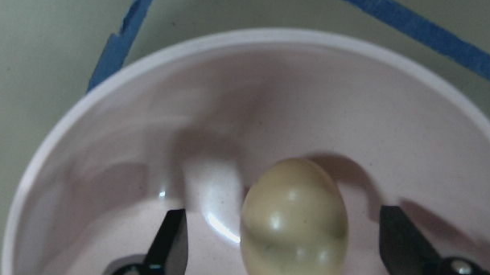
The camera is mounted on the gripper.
The egg sits 0.030 meters from the gripper's fingertips.
To bring the tool in line with the bowl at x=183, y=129, nudge it left.
